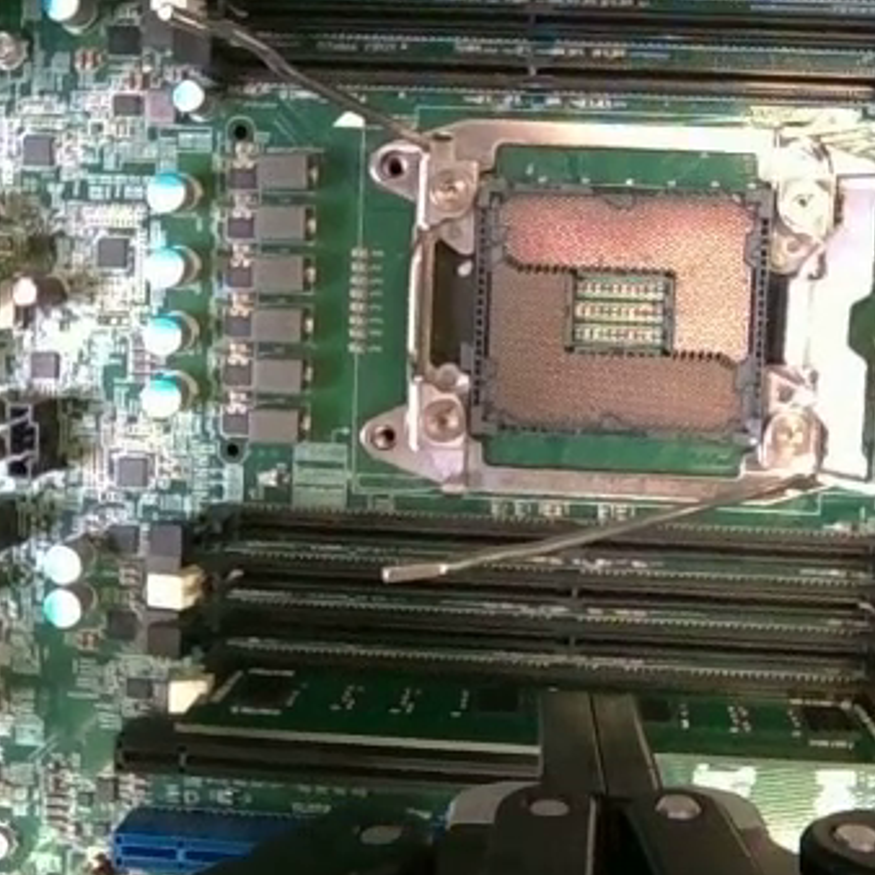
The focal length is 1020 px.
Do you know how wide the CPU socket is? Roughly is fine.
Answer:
around 3 inches
